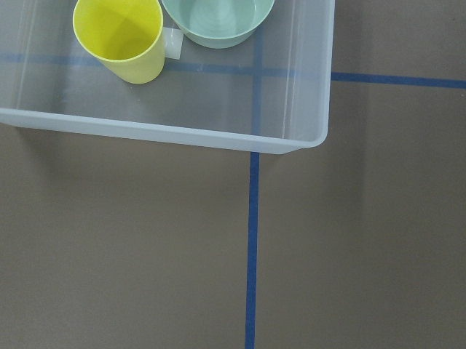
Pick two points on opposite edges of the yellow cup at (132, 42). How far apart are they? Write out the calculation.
Physical span: about 7.2 cm
Opposite edges: (79, 42), (164, 42)
Apparent span = 164 - 79 = 85 px
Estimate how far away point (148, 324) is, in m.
0.347
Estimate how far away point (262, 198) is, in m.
0.364
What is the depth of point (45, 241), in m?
0.347
